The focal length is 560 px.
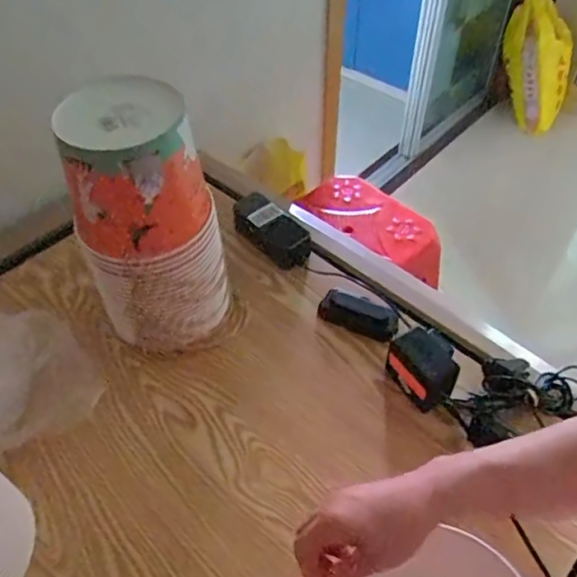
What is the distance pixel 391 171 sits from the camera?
247.6 centimetres

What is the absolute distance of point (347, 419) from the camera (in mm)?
686

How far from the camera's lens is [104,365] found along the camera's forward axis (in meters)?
0.716

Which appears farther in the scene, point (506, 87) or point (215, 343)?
point (506, 87)

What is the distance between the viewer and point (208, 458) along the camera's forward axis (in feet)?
2.115

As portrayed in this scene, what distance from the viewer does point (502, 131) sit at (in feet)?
7.996

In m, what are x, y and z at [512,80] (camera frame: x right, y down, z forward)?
(0.849, -0.789, 2.115)

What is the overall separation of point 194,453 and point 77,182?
0.328 metres

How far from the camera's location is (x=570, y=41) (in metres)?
1.950

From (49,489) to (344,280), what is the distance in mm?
443

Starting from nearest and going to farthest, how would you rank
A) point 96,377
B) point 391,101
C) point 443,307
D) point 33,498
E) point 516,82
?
point 33,498
point 96,377
point 443,307
point 516,82
point 391,101

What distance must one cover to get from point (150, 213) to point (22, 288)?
342 millimetres

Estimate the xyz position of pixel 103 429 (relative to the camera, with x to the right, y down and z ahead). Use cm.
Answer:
(-22.0, 16.8, 66.3)

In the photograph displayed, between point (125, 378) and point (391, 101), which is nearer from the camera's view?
point (125, 378)

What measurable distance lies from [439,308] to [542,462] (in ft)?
1.276

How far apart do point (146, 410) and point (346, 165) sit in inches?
81.33

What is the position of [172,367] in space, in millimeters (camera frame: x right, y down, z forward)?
(-151, 103, 729)

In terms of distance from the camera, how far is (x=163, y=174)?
1.845ft

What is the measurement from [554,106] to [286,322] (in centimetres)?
195.1

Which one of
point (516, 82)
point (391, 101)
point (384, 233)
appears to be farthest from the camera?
point (391, 101)

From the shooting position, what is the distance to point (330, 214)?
116.0 centimetres

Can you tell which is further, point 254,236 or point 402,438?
point 254,236

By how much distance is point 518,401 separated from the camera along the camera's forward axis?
0.643 m
